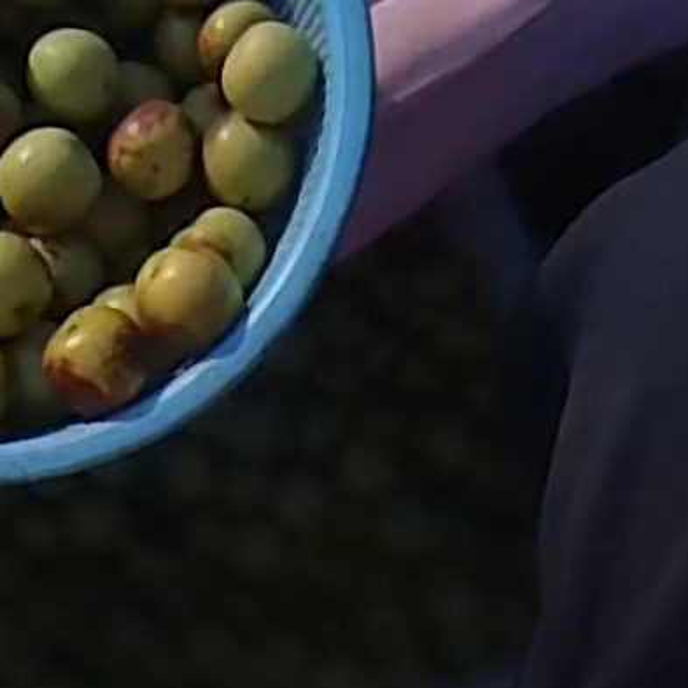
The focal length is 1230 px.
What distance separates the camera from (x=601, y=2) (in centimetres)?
49.6

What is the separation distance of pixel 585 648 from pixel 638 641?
2.1 cm

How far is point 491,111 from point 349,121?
0.104 metres

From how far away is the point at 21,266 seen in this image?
41.1cm

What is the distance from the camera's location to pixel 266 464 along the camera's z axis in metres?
0.649

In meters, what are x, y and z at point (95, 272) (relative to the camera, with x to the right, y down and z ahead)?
(-0.092, -0.027, 0.448)

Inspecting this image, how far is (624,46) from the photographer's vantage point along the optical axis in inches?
20.05

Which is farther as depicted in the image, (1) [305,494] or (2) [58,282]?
(1) [305,494]

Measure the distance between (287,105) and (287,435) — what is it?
0.259m

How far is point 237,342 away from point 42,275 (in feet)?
0.241

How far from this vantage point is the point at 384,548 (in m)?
0.643

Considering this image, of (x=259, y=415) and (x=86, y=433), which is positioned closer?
(x=86, y=433)

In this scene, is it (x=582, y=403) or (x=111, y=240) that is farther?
(x=111, y=240)

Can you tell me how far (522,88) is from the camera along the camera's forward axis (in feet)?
1.654

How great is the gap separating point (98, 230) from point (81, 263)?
0.026m

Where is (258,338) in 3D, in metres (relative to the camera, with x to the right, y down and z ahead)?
(-0.029, -0.002, 0.405)

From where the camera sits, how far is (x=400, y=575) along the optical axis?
0.643 m

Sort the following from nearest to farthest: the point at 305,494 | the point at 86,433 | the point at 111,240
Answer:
1. the point at 86,433
2. the point at 111,240
3. the point at 305,494

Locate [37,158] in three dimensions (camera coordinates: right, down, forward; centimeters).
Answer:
(-10.9, -6.6, 43.2)

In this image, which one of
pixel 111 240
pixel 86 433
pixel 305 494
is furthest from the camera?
pixel 305 494

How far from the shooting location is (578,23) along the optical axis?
1.632 feet

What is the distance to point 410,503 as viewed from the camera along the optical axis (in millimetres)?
647

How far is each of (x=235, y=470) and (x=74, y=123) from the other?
0.252 m
